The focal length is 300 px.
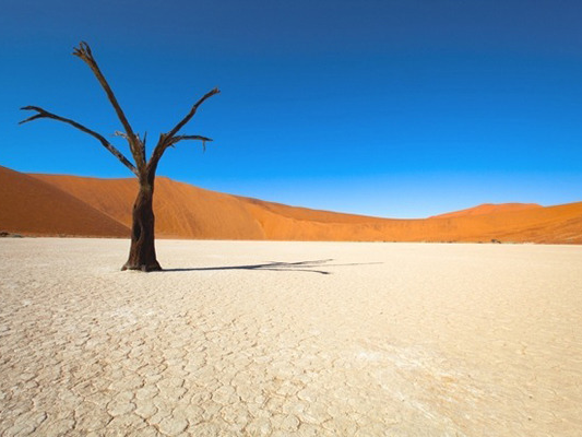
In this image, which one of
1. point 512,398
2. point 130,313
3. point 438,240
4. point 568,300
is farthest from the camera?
point 438,240

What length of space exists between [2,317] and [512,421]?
5862 mm

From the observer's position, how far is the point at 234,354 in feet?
10.5

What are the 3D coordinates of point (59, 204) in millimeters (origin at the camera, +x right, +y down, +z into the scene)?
(-26416, -1519, 32838)

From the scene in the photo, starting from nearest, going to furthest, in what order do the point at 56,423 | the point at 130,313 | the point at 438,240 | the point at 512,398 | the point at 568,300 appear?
the point at 56,423
the point at 512,398
the point at 130,313
the point at 568,300
the point at 438,240

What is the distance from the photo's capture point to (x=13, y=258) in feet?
33.4

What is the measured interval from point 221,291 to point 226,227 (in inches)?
1772

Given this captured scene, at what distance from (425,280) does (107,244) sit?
20.7m

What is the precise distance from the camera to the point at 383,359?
10.4ft

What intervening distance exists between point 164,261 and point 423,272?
9608 mm

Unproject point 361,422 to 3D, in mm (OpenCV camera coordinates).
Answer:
(492, 1427, 2108)

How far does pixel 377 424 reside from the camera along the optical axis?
6.86 ft

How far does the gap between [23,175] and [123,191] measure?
54.8 ft

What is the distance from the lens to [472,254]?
1843 centimetres

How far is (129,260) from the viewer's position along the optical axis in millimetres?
8654

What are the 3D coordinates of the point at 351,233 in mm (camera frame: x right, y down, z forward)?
(10106, 2562, 51211)

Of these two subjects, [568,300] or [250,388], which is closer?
[250,388]

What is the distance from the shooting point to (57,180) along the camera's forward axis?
5020 centimetres

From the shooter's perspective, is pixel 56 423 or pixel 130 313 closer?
pixel 56 423

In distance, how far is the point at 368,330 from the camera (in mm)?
4099

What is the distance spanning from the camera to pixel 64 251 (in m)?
13.5

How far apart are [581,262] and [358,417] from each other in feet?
51.5
